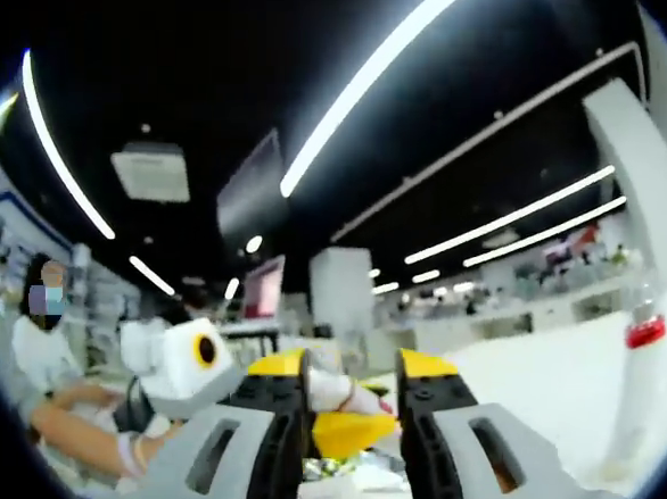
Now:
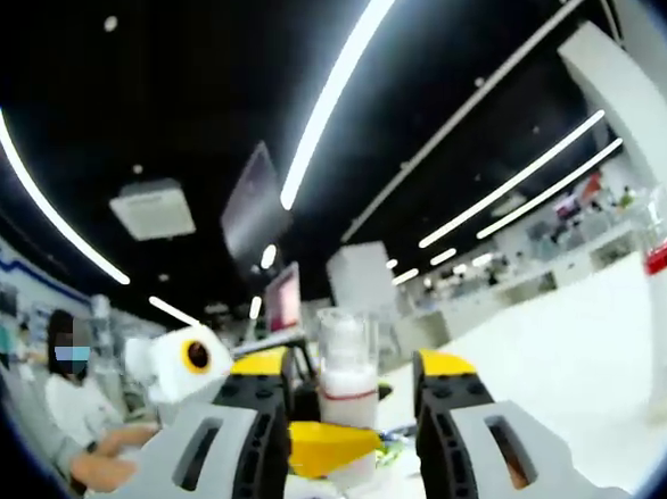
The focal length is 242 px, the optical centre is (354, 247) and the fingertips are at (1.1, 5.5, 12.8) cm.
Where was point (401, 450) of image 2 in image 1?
[359, 464]
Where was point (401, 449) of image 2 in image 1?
[360, 462]
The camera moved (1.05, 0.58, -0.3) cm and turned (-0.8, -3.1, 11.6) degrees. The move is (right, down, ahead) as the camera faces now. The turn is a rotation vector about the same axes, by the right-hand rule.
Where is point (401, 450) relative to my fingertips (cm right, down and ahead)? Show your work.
Same point in image 1: (359, 464)
Lens distortion: too large to triangulate
Depth by eye ~ 19.9 cm
Right of the camera ~ 5.3 cm
Down from the camera ~ 23.3 cm
From the fingertips = (right, down, depth) - fingertips = (5.3, 23.3, 19.9) - (1.1, 5.5, 12.8) = (4.2, 17.8, 7.1) cm
Between the fingers? no
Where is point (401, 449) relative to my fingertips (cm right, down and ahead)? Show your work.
Same point in image 1: (360, 462)
Lens distortion: too large to triangulate
Depth by eye ~ 20.0 cm
Right of the camera ~ 5.3 cm
Down from the camera ~ 23.2 cm
From the fingertips = (right, down, depth) - fingertips = (5.3, 23.2, 20.0) - (1.1, 5.5, 12.8) = (4.2, 17.7, 7.2) cm
Between the fingers? no
